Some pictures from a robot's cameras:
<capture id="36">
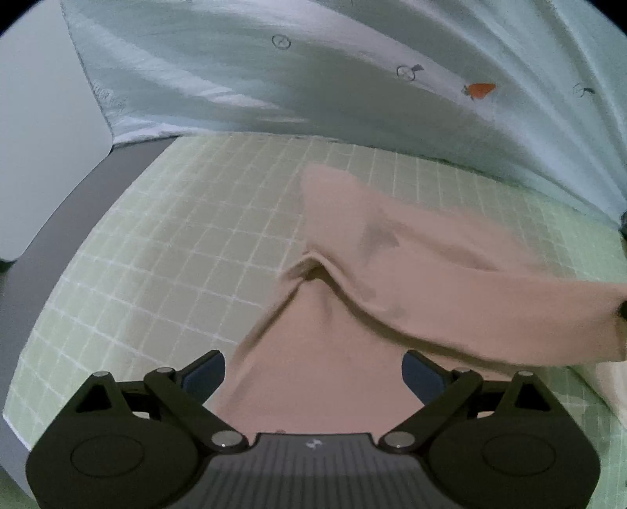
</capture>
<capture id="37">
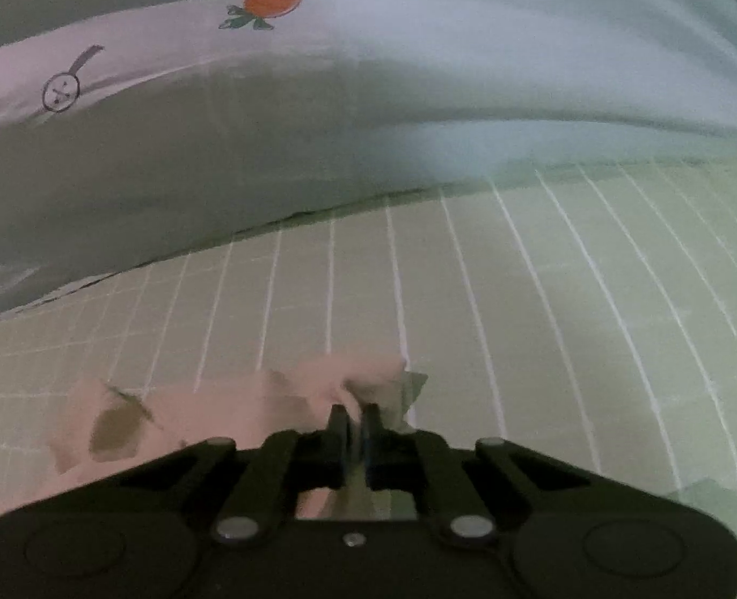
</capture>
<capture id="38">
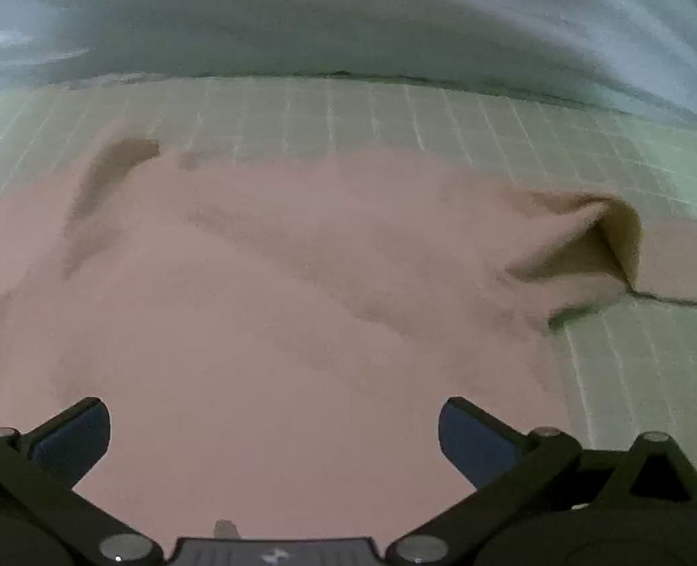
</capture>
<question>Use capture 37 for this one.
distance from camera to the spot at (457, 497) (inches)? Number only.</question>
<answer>2.5</answer>
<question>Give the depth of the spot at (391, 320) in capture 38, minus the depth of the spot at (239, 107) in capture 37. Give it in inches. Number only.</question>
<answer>3.5</answer>
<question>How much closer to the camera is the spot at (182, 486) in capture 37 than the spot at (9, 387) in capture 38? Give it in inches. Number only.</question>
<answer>7.0</answer>
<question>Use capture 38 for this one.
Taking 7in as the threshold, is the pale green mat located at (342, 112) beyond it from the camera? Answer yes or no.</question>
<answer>yes</answer>
